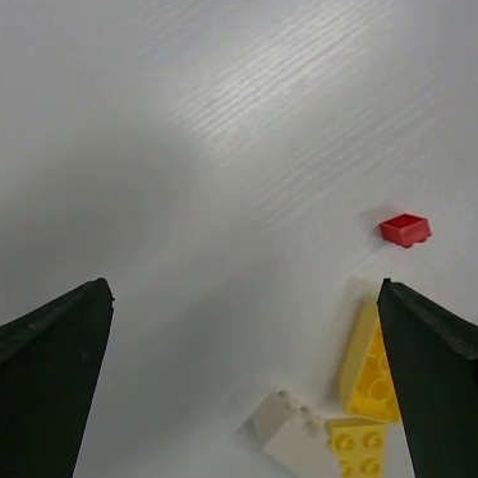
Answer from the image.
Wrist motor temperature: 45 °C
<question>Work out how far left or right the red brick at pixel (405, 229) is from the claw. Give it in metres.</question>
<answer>Approximately 0.076 m right.</answer>
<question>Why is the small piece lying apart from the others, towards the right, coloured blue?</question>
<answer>It isn't blue; it's red.</answer>
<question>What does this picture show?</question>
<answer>Several toy building bricks lie on a pale, smooth surface, with two dark gripper fingers reaching in from the left and right edges.</answer>
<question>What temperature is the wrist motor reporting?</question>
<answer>45 °C</answer>
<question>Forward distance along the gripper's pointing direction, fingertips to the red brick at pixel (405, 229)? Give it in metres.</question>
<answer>0.075 m.</answer>
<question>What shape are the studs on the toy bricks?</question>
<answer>Round</answer>
